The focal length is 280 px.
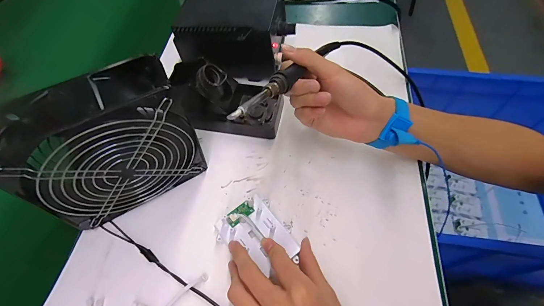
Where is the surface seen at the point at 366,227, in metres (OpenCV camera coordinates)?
(0.105, 0.083, 0.317)

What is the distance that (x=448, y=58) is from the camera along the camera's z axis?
1.681m

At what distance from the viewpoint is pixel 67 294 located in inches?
11.15

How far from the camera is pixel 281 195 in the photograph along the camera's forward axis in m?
0.339

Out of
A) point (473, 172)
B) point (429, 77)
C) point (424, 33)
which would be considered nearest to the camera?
point (473, 172)

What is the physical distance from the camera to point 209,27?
37.6 cm

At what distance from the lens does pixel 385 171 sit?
13.74 inches

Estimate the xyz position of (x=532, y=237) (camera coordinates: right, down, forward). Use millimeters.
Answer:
(640, 207, 698)

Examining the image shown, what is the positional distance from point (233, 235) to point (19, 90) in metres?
0.873

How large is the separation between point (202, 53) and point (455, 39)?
175.6 centimetres

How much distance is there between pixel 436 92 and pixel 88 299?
76.2cm

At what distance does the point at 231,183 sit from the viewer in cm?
34.9

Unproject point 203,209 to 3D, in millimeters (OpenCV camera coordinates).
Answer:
(-82, 67, 336)

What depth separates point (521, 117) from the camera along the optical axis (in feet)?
2.224

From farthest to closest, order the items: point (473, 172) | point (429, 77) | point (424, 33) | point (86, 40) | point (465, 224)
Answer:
point (424, 33) > point (86, 40) > point (465, 224) > point (429, 77) > point (473, 172)

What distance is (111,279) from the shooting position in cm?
29.3

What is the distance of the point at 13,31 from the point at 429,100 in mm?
1122

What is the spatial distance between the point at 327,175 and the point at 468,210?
61.1cm

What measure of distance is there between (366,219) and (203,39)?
313 mm

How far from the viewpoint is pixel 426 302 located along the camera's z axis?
27.1 centimetres

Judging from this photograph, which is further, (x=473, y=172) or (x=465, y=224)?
(x=465, y=224)

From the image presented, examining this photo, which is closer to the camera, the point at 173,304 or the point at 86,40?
the point at 173,304

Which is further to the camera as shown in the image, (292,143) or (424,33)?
(424,33)
